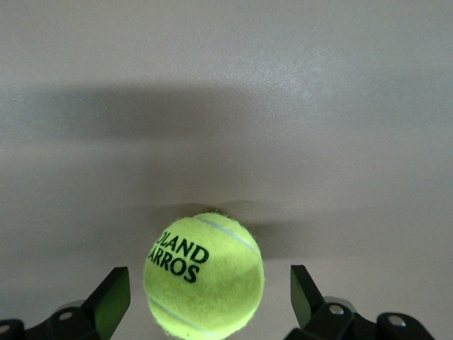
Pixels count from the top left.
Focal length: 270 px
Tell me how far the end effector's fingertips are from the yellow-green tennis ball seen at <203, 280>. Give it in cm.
around 3 centimetres
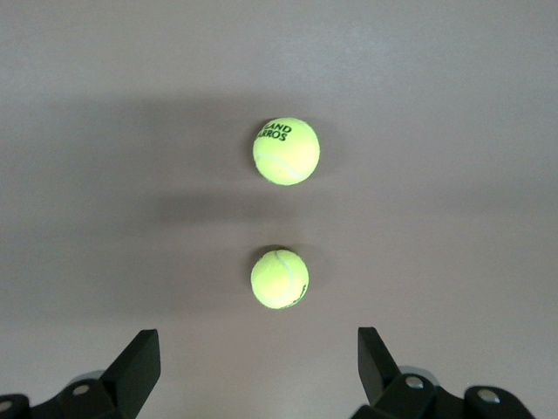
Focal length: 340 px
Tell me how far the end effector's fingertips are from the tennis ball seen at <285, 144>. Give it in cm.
around 20 centimetres
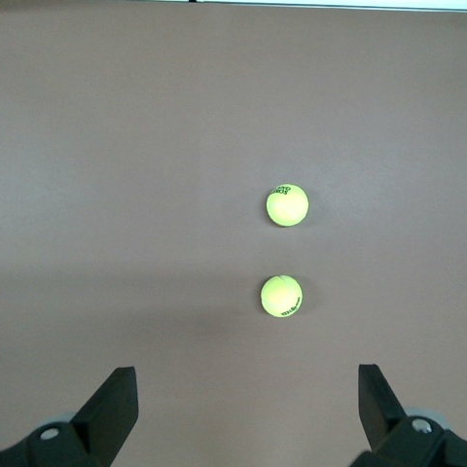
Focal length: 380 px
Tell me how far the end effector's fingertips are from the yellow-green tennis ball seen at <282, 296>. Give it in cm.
around 43 centimetres
